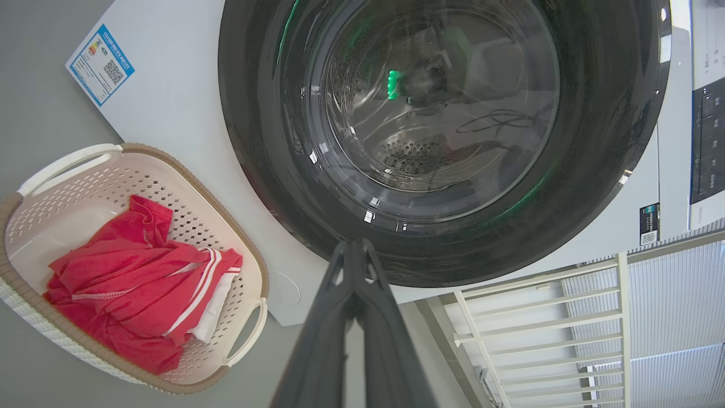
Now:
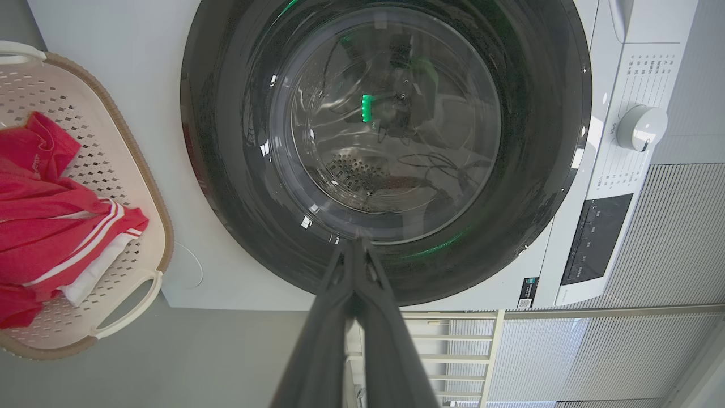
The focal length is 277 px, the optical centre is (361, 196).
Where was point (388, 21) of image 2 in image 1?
out of view
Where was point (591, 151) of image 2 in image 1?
[682, 34]
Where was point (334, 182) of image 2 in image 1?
[387, 171]
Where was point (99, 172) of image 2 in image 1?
[193, 228]
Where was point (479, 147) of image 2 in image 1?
[536, 82]
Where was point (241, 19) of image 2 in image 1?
[255, 50]
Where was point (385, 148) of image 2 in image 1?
[430, 119]
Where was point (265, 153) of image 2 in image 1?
[314, 161]
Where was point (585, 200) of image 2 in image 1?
[694, 91]
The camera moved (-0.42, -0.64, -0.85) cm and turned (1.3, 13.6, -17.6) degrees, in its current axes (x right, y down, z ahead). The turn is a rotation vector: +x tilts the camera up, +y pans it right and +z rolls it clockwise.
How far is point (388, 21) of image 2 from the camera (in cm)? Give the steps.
In image 1: out of view, so can't triangulate
Depth by eye ≈ 29.1 cm
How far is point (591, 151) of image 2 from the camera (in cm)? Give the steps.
In image 1: (682, 34)
Lens distortion: too large to triangulate
Depth by eye ≈ 30.8 cm
